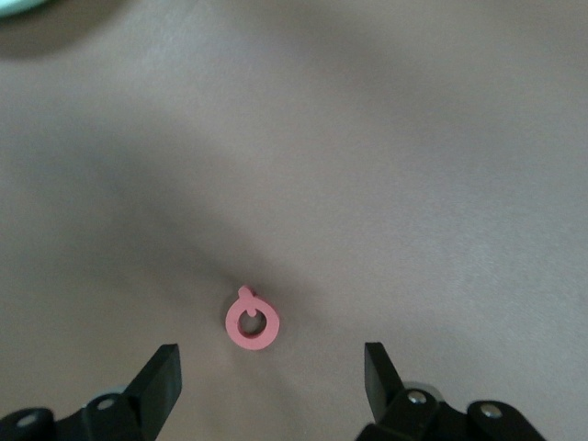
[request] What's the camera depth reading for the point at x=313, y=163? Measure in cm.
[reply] The point at x=313, y=163 sits 22.0 centimeters from the camera.
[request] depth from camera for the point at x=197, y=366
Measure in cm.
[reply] The distance from the camera to the point at x=197, y=366 is 22.8 centimeters.
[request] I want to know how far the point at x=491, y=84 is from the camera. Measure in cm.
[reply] Seen from the camera, the point at x=491, y=84 lies at a depth of 21.2 centimeters.
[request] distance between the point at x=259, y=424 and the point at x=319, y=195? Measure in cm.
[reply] From the point at x=259, y=424 to the point at x=319, y=195 it is 15.2 centimeters.
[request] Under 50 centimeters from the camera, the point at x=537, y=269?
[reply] yes
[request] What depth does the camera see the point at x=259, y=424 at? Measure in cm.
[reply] The scene depth at the point at x=259, y=424 is 22.7 centimeters.
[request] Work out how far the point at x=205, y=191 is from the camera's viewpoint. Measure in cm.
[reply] From the viewpoint of this photo, the point at x=205, y=191 is 22.4 centimeters away.
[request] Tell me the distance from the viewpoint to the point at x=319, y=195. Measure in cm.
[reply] Looking through the camera, the point at x=319, y=195 is about 22.0 centimeters away.
